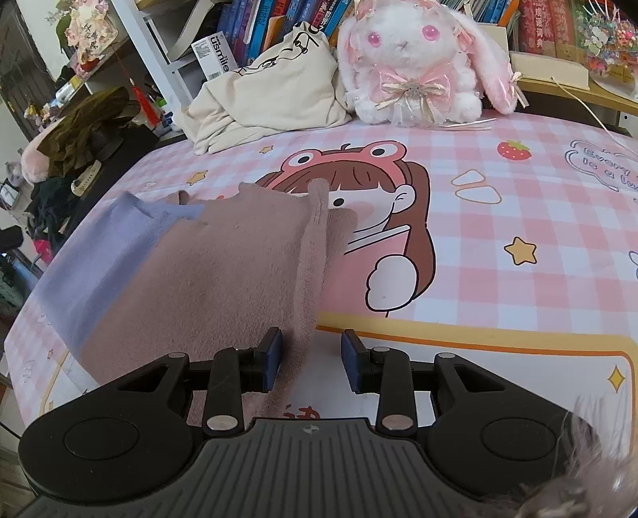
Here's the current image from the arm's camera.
**Taking 20cm as the threshold, is pixel (201,111) beyond it from the camera? Return JSON.**
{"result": true}

**Taking 7cm as the threshold, is pixel (433,322) beyond it from the camera? Return JSON.**
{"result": true}

**Taking 20cm as the threshold, is pixel (277,31) beyond it from the camera? Return JSON.**
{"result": true}

**Taking 82cm as the threshold, is pixel (282,43) beyond it from the camera? Return JSON.**
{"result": false}

**Taking 30cm as the threshold, is pixel (529,358) beyond it from the camera? Return JSON.**
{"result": false}

**Taking 10cm as the threshold, is pixel (516,219) beyond it from the camera? Return JSON.**
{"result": true}

**From this vantage point, how far off is pixel (59,174)? Answer in centimeters. Return JSON.**
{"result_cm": 54.6}

**Could you tell me how far apart pixel (59,174) and pixel (277,31) really are? Answer in centimeters. Return JSON.**
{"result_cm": 63.6}

